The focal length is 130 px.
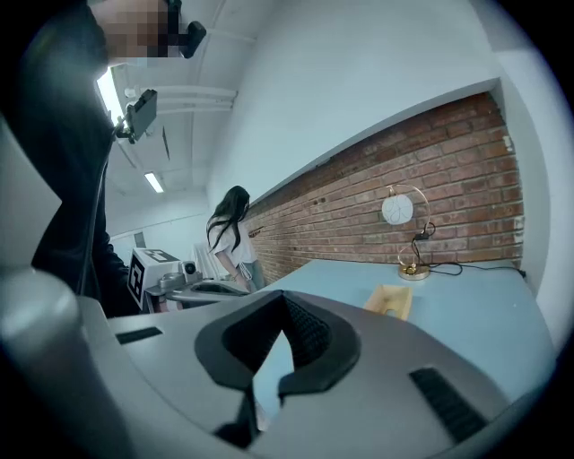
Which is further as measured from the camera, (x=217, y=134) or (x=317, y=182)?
(x=217, y=134)

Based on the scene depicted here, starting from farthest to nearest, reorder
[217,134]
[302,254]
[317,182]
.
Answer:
[217,134]
[302,254]
[317,182]

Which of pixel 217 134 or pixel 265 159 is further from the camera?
pixel 217 134

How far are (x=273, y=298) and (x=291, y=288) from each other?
71.6 cm

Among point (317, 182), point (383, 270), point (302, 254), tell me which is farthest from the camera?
point (302, 254)

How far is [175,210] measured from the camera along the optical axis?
11.919 ft

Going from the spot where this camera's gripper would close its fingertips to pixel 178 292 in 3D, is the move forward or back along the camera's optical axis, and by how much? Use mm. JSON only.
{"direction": "forward", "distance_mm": 27}

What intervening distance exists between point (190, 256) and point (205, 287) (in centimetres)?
185.6

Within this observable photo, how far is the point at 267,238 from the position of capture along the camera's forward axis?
1767 millimetres

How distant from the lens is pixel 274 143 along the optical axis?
0.982 metres

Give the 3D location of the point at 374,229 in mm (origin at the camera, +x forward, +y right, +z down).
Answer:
(687, 508, 29)

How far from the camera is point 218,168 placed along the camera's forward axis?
8.367 feet

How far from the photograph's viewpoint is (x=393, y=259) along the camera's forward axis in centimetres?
62.0

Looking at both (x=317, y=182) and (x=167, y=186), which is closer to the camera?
(x=317, y=182)

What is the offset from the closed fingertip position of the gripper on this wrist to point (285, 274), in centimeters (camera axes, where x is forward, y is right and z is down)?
(149.4, 1.4, 56.2)

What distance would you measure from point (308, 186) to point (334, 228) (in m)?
0.375

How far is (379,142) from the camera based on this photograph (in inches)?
21.29

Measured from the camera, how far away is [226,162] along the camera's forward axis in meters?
2.043

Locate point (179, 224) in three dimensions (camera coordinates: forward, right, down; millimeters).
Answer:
(3661, -3341, -6)

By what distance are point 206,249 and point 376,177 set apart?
1979mm

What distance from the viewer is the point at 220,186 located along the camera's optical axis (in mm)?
2627

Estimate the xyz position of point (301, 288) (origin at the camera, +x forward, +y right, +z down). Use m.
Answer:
(0.714, 0.094, 0.357)

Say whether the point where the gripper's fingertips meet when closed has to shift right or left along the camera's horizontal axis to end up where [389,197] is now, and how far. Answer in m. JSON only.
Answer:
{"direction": "right", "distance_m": 0.451}

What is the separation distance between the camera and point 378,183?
2.001ft

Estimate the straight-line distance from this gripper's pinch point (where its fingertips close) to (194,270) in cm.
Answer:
16.0

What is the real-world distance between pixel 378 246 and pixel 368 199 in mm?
280

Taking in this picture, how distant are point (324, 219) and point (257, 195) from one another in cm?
76.7
